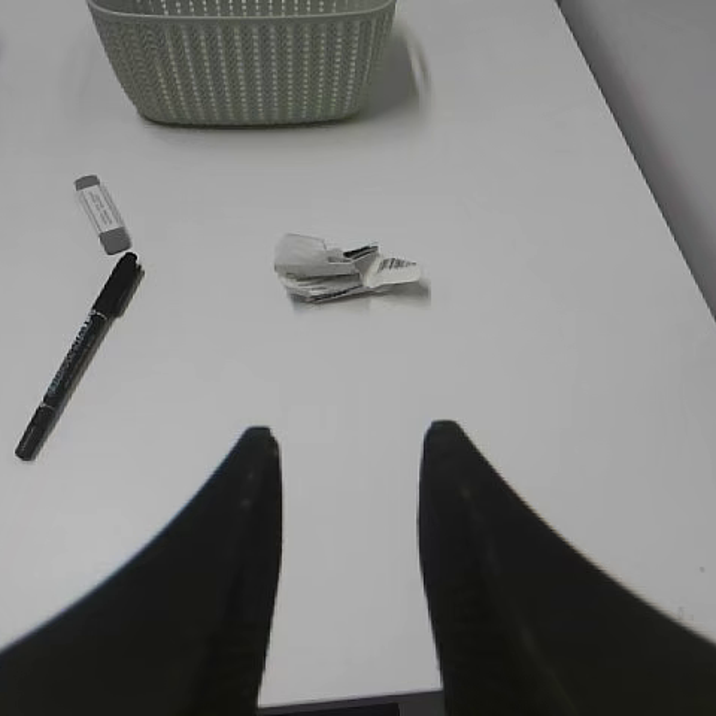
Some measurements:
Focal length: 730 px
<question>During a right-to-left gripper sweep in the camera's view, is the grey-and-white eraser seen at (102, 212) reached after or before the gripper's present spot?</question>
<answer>After</answer>
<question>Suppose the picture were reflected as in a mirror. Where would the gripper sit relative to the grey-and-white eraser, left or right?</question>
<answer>Left</answer>
